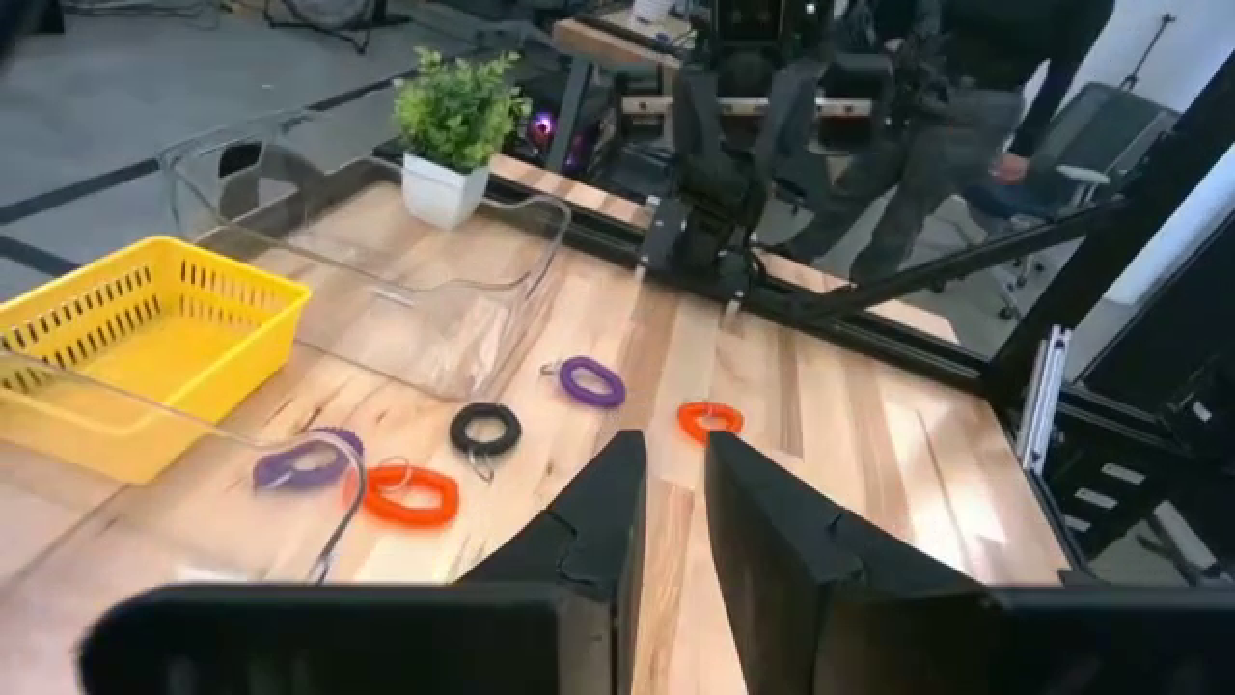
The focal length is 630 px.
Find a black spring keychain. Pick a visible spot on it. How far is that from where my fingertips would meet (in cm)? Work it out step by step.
Where the fingertips would meet: at (679, 463), depth ≈ 11.0 cm
Black spring keychain: at (477, 450), depth ≈ 42.5 cm
Forward = object depth - fingertip depth = 42.5 - 11.0 = 31.5 cm
Right of the fingertips ≈ -10.8 cm
Down from the fingertips ≈ 4.7 cm
Total distance = sqrt(forward^2 + right^2 + down^2) = sqrt(31.5^2 + (-10.8)^2 + 4.7^2) = 33.6 cm
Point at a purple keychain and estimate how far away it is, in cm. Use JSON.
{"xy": [276, 473], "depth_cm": 36.9}
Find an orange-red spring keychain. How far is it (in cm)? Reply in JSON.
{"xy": [697, 412], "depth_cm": 53.5}
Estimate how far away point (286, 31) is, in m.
3.95
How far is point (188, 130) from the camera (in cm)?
257.7
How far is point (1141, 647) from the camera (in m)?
0.04
